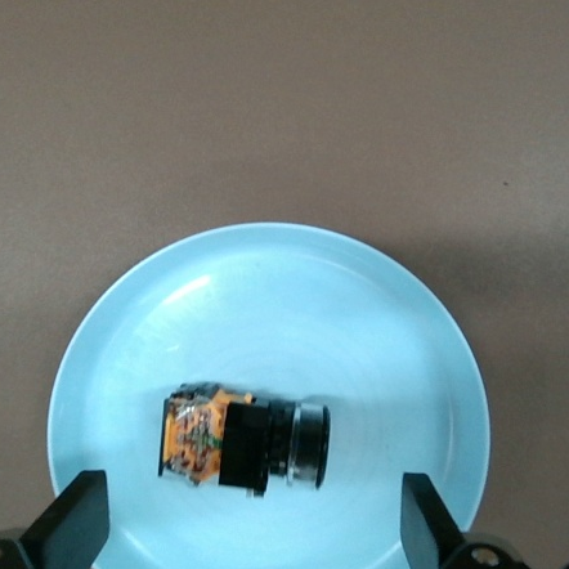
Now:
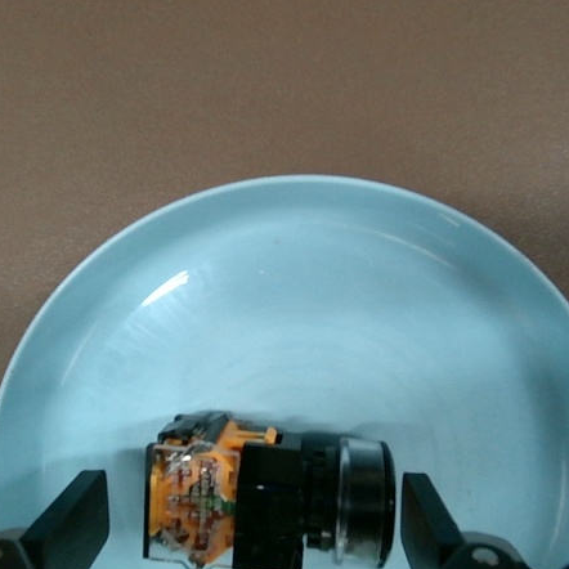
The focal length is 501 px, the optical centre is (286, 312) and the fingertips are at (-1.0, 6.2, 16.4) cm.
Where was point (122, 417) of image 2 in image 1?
[144, 384]
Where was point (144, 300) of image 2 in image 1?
[162, 301]
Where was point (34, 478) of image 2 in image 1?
[80, 423]
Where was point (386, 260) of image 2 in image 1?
[333, 281]
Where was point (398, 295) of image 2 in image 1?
[341, 305]
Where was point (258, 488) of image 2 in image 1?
[238, 431]
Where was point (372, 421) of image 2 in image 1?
[320, 393]
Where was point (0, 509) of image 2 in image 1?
[57, 446]
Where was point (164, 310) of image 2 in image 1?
[176, 310]
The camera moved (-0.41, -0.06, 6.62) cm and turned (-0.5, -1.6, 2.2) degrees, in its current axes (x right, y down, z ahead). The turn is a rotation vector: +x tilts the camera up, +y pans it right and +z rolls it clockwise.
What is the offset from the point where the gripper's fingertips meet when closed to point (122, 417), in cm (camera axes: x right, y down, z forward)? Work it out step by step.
In image 1: (144, 384)
Lens distortion: small
Corrected for the turn = (144, 384) rotated by (0.5, 1.6, -2.2) degrees = (162, 384)
Parallax in x = 162 - 122 = 40 px
Pixels from centre = 162 - 286 = -124 px
Depth = (focal length * move right - pixels from centre * move ahead) / parallax = (501 * (-0.41) - (-124) * 6.62) / 40 = (-205.41 - (-820.88)) / 40 = 615.47 / 40 = 15.4 cm
Right of the camera = (x - centre x) * depth / focal length = (122 - 286) * 15.4 / 501 = -5.0 cm
Down from the camera = (y - centre y) * depth / focal length = (417 - 312) * 15.4 / 501 = 3.2 cm
Offset = (right, down, depth) - fingertips = (-5.0, 3.2, 15.4) - (-1.0, 6.2, 16.4) = (-4.0, -3.0, -1.0) cm
Between the fingers? no
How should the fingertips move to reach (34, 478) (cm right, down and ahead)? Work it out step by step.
In image 1: (80, 423)
Lens distortion: small
Corrected for the turn = (80, 423) rotated by (0.5, 1.6, -2.2) degrees = (101, 425)
Parallax in x = 101 - 34 = 67 px
Pixels from centre = 101 - 286 = -185 px
Depth = (focal length * move right - pixels from centre * move ahead) / parallax = (501 * (-0.41) - (-185) * 6.62) / 67 = (-205.41 - (-1224.7)) / 67 = 1019.29 / 67 = 15.2 cm
Right of the camera = (x - centre x) * depth / focal length = (34 - 286) * 15.2 / 501 = -7.6 cm
Down from the camera = (y - centre y) * depth / focal length = (478 - 312) * 15.2 / 501 = 5.0 cm
Offset = (right, down, depth) - fingertips = (-7.6, 5.0, 15.2) - (-1.0, 6.2, 16.4) = (-6.6, -1.2, -1.2) cm
Between the fingers? no
